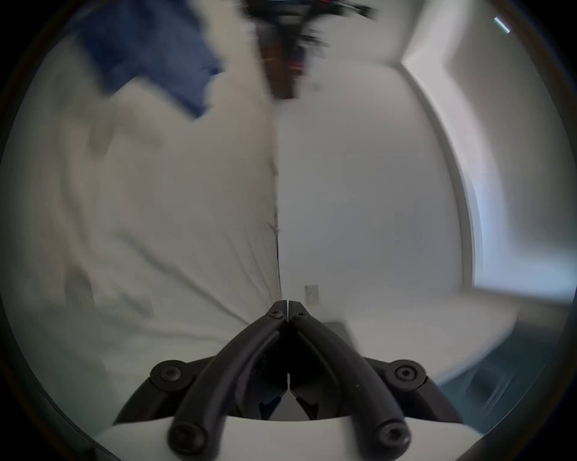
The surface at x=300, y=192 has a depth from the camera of 1.42 m.
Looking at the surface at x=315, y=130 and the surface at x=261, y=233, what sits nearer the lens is the surface at x=261, y=233.
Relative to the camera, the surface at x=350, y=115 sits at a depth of 1.46 m.
